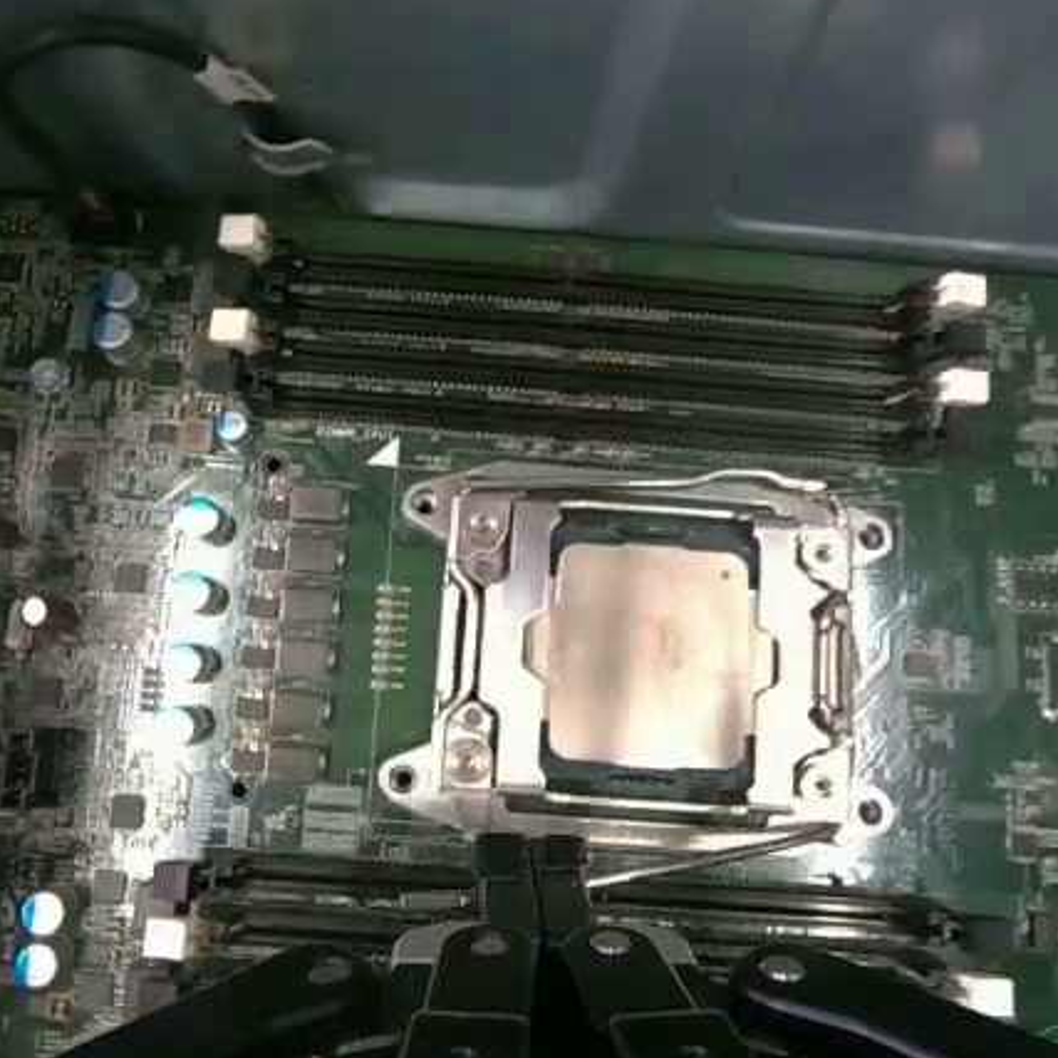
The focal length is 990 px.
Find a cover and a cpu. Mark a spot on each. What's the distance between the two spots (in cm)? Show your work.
Cover: at (496, 642), depth ~ 19.5 cm
Cpu: at (650, 652), depth ~ 19.3 cm
Offset across the image ~ 3.0 cm
Depth offset = 19.5 - 19.3 = 0.2 cm
Total distance = sqrt(offset across the image**2 + depth offset**2) = sqrt(3.0**2 + 0.2**2) = 3.0 cm
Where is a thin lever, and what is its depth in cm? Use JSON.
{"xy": [732, 853], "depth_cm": 19.2}
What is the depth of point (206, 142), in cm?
19.4
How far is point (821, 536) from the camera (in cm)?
20.0
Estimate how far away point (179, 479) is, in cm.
20.4
